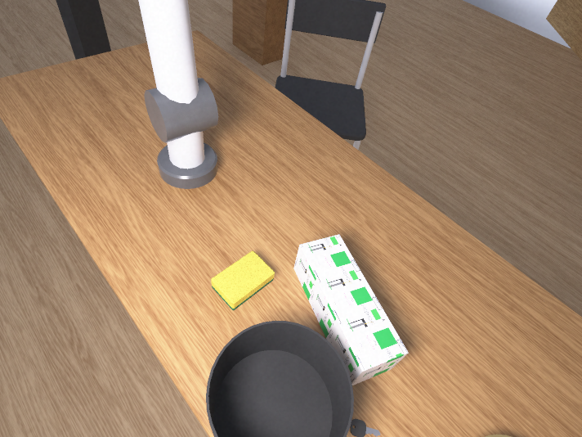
1. Does the box at (347, 308) lie beyond 80 cm of the camera?
[1] Yes
[2] No
2
2. How far does the sponge at (242, 280) lie from the point of view of this shot?
[1] 58 cm
[2] 12 cm
[3] 35 cm
[4] 21 cm
1
3. What's farther from the viewpoint: the key at (361, 429) or the surface at (174, 113)?
[1] the key at (361, 429)
[2] the surface at (174, 113)
2
4. I need the depth offset of the surface at (345, 321) relative to the surface at (351, 405), please.
[1] 9 cm
[2] 6 cm
1
